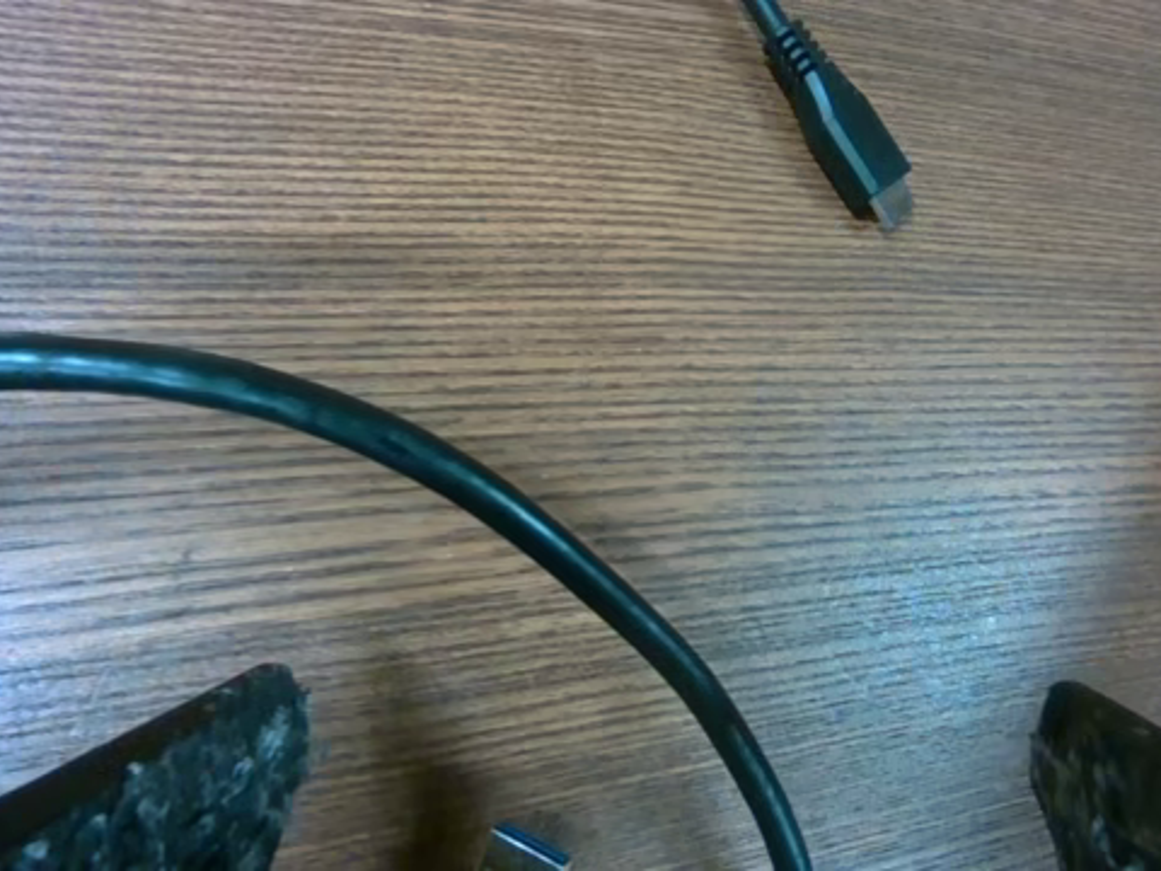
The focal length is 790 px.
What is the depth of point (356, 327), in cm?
12.5
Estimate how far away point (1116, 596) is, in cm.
17.0
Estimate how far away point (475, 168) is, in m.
0.14
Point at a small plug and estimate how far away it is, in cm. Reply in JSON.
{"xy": [864, 165], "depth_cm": 15.6}
